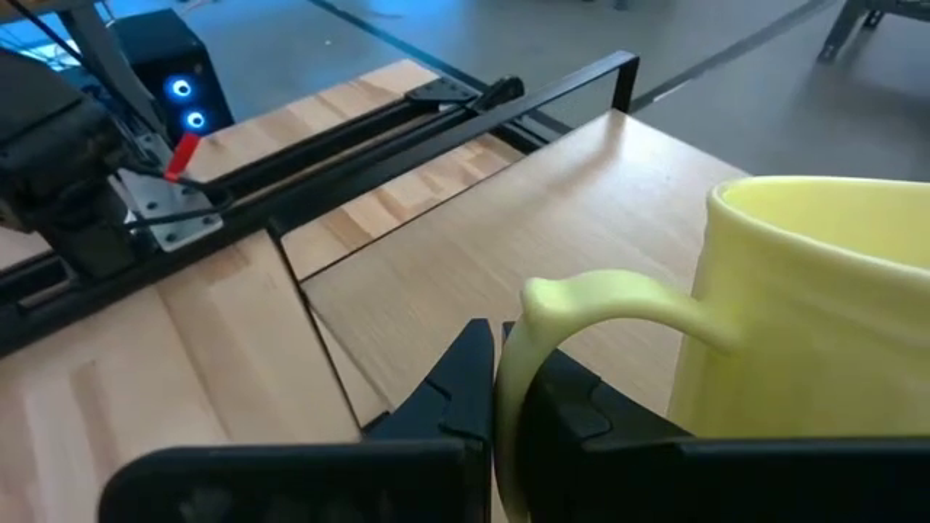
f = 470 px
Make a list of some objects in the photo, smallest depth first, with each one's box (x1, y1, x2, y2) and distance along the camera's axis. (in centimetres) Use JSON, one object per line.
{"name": "black metal rail", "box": [212, 78, 478, 199], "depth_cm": 52.8}
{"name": "black computer speaker", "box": [110, 9, 234, 144], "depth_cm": 149.2}

